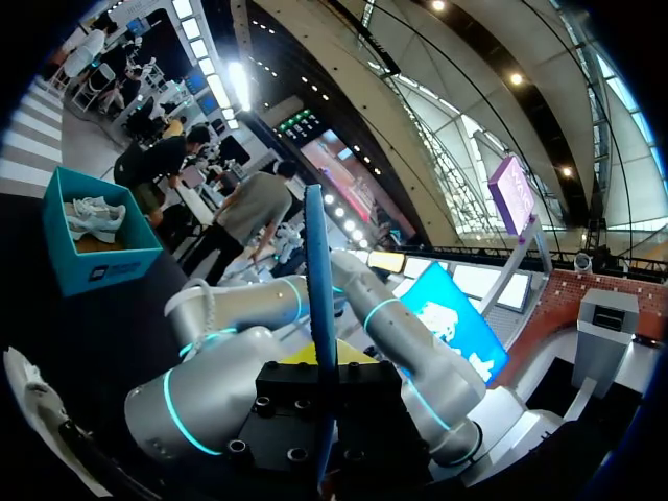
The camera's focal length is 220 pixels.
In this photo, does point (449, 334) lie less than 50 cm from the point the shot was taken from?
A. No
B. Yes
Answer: A
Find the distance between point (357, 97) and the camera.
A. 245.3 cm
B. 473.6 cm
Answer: B
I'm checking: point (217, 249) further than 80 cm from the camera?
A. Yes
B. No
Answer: A
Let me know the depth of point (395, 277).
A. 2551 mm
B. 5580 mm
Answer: B
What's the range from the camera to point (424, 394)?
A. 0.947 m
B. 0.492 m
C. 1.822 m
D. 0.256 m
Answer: D
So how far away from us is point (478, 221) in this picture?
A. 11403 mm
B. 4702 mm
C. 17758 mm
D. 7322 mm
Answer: B
